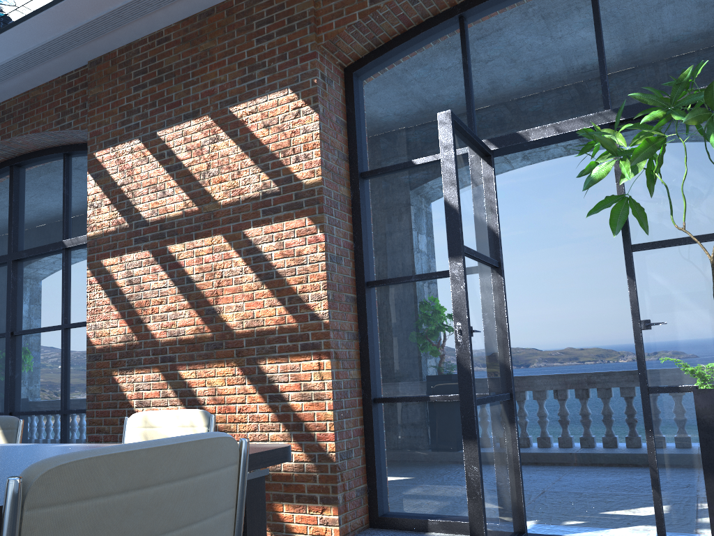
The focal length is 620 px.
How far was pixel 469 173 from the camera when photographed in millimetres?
3712

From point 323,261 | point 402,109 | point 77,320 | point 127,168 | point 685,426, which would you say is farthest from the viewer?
point 77,320

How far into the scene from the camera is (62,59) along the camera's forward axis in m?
5.55

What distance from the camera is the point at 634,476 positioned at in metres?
5.63

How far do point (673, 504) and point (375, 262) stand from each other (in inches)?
94.4

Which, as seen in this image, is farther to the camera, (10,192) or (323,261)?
(10,192)

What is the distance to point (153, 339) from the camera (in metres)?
4.87

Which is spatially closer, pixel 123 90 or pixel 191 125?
pixel 191 125

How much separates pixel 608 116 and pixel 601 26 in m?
0.63

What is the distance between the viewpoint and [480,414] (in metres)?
3.37

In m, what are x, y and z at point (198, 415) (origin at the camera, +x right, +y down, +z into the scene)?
(-0.69, 0.53, 2.69)

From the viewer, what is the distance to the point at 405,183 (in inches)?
175

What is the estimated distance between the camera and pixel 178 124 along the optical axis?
4963mm

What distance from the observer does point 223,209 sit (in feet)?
15.2

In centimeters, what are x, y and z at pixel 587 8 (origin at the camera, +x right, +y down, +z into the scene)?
(147, -180, 393)

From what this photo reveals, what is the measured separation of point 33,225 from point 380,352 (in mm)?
4365

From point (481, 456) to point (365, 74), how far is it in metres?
2.96

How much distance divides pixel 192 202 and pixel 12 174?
3.20m

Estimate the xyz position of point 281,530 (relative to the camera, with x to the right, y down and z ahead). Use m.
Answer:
(-0.50, 1.59, 4.12)

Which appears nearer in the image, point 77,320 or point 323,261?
point 323,261

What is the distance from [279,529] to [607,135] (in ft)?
10.5

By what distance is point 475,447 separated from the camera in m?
3.17

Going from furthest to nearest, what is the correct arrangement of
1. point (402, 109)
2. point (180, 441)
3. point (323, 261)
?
point (402, 109) > point (323, 261) > point (180, 441)
